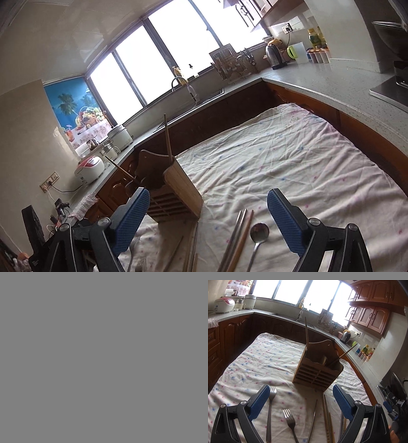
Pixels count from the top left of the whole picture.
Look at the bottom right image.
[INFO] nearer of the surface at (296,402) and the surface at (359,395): surface at (296,402)
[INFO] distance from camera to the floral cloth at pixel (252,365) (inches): 11.1
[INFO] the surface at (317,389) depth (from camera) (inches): 12.9
